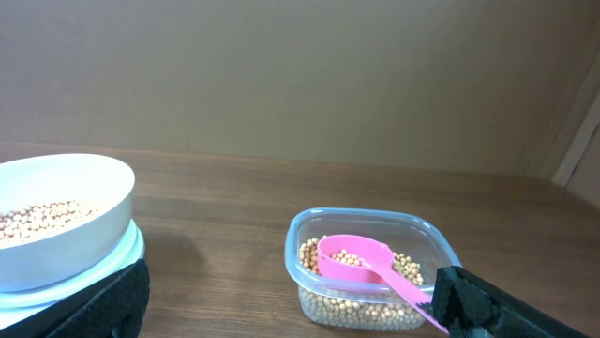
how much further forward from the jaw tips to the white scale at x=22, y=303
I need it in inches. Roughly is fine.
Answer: Approx. 4 inches
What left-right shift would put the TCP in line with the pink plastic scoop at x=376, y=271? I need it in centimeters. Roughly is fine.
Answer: 7 centimeters right
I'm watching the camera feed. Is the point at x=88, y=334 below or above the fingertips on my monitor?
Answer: Below
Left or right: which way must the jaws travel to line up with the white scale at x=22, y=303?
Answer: Left
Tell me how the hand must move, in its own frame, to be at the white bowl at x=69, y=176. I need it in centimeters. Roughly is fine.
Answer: 27 centimeters left, 8 centimeters down, 24 centimeters forward
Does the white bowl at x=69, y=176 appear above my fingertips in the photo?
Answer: Yes
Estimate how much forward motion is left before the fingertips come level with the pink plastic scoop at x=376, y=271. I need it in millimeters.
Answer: Approx. 126 millimeters
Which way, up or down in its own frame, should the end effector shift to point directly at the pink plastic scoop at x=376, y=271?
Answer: Down
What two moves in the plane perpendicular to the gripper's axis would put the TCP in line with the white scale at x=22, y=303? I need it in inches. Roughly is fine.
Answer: 9 inches left, 5 inches down
